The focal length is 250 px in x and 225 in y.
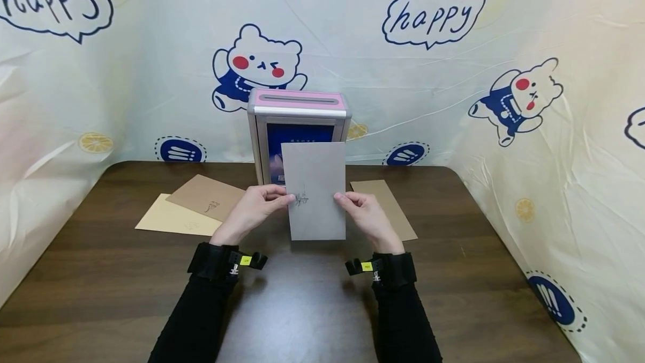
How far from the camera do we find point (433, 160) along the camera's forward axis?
0.803 m

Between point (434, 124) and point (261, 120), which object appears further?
point (434, 124)

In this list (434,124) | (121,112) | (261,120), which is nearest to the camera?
(261,120)

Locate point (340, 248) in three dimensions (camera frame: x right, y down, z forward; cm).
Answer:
(4.1, 17.3, 57.9)

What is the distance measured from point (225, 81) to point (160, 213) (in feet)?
1.185

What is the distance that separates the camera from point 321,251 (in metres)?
0.566

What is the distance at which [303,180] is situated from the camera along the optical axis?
463 millimetres

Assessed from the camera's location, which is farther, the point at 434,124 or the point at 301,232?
the point at 434,124

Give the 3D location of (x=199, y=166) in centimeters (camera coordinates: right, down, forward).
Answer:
(-35.4, -4.7, 73.5)

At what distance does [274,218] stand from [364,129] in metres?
0.345

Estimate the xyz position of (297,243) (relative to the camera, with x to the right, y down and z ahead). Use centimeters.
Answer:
(-5.7, 15.6, 56.8)

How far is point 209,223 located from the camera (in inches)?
22.83

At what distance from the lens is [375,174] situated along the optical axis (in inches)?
31.24

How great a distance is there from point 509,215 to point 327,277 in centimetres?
47.2

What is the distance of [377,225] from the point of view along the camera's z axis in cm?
42.2

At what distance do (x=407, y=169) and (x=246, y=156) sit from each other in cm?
51.4

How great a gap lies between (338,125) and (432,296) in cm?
44.0

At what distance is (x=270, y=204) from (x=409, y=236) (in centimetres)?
36.2

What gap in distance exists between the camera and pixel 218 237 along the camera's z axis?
0.394 metres

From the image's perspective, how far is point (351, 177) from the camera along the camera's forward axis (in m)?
0.765

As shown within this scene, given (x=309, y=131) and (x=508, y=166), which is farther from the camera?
(x=508, y=166)

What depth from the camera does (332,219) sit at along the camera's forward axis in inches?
19.29

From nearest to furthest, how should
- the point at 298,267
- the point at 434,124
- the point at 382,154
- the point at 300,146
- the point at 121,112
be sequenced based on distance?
1. the point at 300,146
2. the point at 298,267
3. the point at 121,112
4. the point at 434,124
5. the point at 382,154
